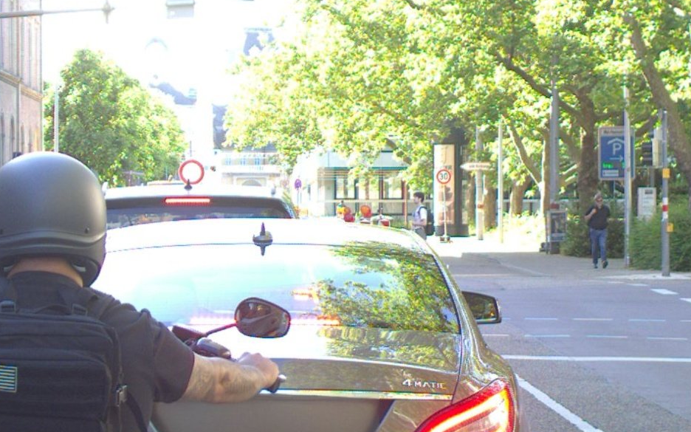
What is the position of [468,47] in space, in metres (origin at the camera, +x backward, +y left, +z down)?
(-72.72, -3.51, -4.80)

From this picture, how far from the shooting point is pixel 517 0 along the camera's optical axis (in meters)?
70.0

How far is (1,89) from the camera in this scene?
254 feet

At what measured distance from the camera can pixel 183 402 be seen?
201 inches

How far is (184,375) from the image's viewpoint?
511cm

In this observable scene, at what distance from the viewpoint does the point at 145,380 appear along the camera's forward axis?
16.5 ft

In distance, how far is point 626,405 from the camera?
761 inches

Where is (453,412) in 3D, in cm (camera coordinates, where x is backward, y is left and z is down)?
(-796, -34, 61)

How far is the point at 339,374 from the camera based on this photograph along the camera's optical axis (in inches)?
313

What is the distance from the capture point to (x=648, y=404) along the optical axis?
63.2 ft

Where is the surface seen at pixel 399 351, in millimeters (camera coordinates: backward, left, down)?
(-8139, -173, 433)

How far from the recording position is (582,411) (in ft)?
60.3
